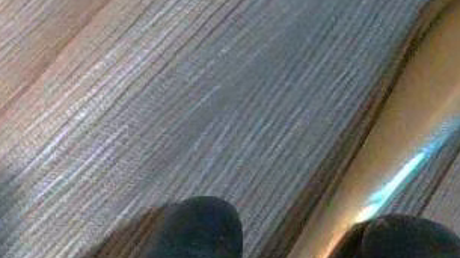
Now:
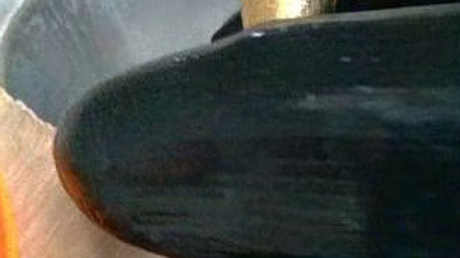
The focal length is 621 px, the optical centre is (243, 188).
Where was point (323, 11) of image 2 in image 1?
moved
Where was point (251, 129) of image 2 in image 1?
moved
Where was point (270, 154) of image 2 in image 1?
moved
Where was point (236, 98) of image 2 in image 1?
moved
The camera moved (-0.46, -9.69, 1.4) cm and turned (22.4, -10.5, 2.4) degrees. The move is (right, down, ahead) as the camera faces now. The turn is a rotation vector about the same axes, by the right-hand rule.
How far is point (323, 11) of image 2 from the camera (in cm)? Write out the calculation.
Same point in image 1: it moved, so can't triangulate
Depth by eye ≈ 10.6 cm
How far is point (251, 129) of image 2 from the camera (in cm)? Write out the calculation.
Same point in image 1: it moved, so can't triangulate
Depth by eye ≈ 6.5 cm
